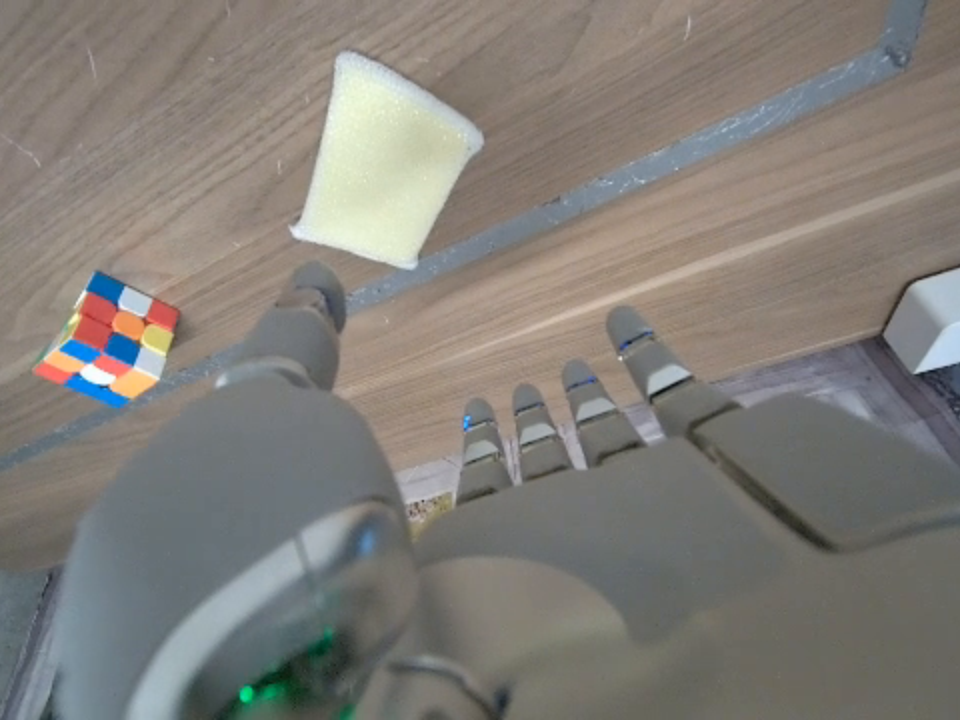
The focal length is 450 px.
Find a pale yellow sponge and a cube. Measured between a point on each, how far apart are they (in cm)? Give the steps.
Pale yellow sponge: pixel (399, 141), depth ≈ 23.3 cm
Cube: pixel (105, 353), depth ≈ 28.8 cm
Offset across the image ≈ 22.1 cm
Depth offset = 28.8 - 23.3 = 5.5 cm
Total distance = sqrt(offset across the image^2 + depth offset^2) = sqrt(22.1^2 + 5.5^2) = 22.8 cm
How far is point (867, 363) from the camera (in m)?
0.42
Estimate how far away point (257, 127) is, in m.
0.24
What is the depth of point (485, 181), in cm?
27.2
